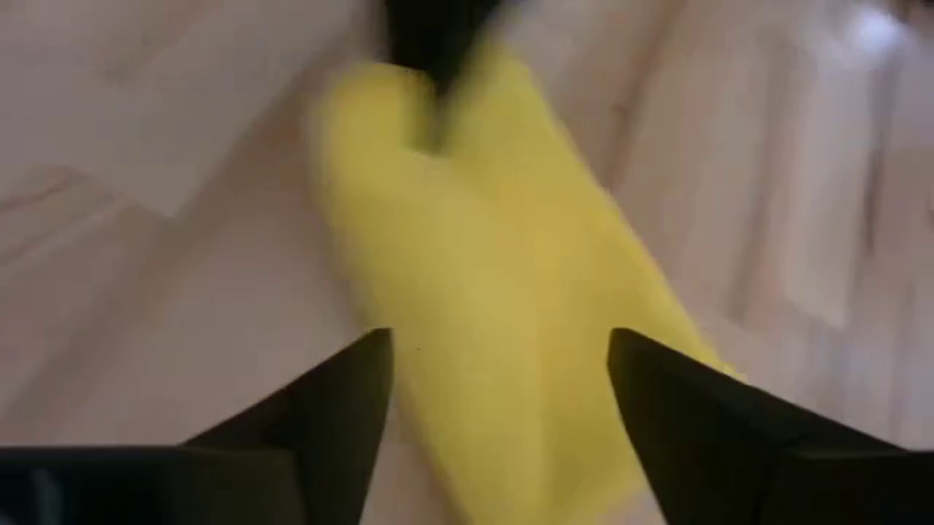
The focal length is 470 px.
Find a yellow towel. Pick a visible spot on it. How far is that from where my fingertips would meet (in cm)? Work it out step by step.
Where the fingertips would meet: at (508, 346), depth ≈ 10.9 cm
Yellow towel: at (496, 308), depth ≈ 17.4 cm
Forward = object depth − fingertip depth = 17.4 − 10.9 = 6.5 cm
Right of the fingertips ≈ 0.2 cm
Down from the fingertips ≈ -0.3 cm
Straight-line distance = √(forward² + right² + down²) = √(6.5² + 0.2² + (-0.3)²) = 6.5 cm
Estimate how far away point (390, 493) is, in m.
0.15
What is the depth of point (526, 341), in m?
0.17
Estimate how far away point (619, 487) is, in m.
0.17
